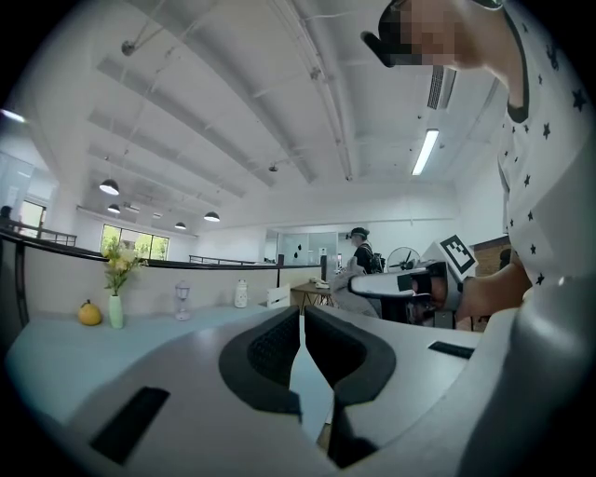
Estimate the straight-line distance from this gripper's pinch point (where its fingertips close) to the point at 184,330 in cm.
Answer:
66.2

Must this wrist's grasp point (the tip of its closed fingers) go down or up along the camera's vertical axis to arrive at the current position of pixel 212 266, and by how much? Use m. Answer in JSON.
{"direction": "down", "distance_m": 0.144}

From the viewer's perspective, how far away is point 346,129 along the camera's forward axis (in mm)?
2025

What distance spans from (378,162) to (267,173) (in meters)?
3.099

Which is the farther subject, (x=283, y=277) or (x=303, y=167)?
(x=303, y=167)

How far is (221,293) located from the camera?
833 mm

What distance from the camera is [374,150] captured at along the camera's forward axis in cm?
258.3

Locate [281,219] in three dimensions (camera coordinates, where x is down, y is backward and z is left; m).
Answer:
(-0.530, -4.388, 0.537)

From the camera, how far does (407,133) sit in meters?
1.926

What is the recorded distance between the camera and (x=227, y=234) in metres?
5.089

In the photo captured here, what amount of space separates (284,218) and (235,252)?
223.0 cm

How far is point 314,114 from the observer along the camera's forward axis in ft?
6.683

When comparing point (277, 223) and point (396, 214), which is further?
point (277, 223)

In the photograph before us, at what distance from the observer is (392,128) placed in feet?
6.348

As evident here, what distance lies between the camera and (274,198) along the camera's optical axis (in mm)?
4670

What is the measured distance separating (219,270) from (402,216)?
377.3 cm

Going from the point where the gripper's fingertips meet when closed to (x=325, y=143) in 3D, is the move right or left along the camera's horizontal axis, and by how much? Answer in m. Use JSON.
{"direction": "right", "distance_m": 0.577}

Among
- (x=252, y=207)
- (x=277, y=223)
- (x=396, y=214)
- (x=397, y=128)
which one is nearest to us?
(x=397, y=128)

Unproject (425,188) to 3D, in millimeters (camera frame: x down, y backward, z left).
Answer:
(-1218, -2793, -3230)

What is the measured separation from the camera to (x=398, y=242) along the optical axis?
2.915 m

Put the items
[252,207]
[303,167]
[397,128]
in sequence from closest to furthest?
1. [397,128]
2. [303,167]
3. [252,207]

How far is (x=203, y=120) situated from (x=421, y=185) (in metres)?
5.275

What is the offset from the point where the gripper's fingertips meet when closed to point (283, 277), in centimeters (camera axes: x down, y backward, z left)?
(41.2, -144.6, 18.0)

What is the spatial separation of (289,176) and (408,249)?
370.7 cm

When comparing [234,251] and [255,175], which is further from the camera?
[234,251]

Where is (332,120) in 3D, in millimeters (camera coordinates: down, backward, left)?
(-1955, -1956, -576)

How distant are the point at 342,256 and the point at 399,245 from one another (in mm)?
2400
